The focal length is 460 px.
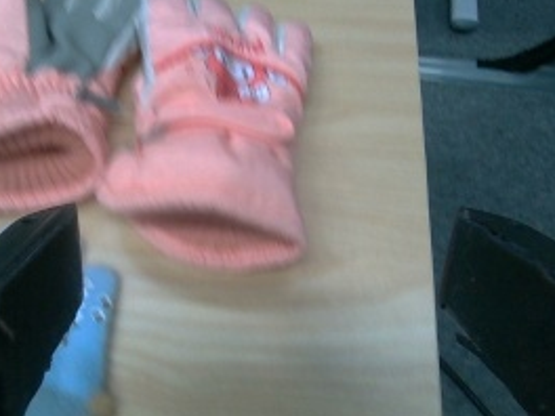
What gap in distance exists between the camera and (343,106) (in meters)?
0.28

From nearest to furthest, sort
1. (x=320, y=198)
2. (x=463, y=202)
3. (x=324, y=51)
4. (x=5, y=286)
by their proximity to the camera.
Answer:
(x=5, y=286), (x=320, y=198), (x=324, y=51), (x=463, y=202)

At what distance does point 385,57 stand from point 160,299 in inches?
8.52

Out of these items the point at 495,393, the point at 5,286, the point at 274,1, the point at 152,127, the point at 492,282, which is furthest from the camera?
the point at 495,393

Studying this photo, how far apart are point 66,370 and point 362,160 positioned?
0.590 feet

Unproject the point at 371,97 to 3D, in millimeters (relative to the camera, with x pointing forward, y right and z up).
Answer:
(289, 56, 67)

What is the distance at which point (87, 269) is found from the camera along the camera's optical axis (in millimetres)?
204

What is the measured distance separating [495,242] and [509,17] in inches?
64.29

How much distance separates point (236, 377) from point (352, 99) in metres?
0.18

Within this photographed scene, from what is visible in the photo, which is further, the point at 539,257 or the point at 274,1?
the point at 274,1

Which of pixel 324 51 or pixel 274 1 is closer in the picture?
pixel 324 51

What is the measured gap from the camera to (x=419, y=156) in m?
0.26

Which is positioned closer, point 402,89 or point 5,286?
point 5,286

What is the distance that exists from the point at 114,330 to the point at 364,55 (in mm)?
235

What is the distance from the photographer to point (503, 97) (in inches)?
49.36

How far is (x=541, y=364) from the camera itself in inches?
2.94

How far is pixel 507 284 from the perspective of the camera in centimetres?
8.1

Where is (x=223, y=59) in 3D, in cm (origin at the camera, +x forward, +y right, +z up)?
(24.1, -2.9, 7.9)

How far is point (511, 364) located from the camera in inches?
3.19

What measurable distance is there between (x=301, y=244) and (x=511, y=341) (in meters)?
0.12

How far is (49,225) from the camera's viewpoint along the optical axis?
7.9 cm

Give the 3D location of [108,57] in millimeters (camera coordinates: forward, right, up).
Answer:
(264, -102, 91)

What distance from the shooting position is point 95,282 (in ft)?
0.66
